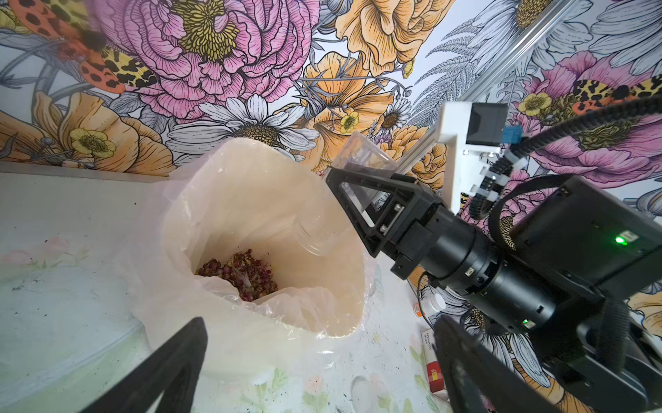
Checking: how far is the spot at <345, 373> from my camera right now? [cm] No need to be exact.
Approximately 47 cm.
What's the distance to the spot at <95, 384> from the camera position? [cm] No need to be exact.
That's 28 cm.
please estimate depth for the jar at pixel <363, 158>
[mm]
The depth is 222 mm.
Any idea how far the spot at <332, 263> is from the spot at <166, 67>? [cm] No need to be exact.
My estimate is 39 cm.
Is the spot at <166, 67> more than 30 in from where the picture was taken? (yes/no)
No
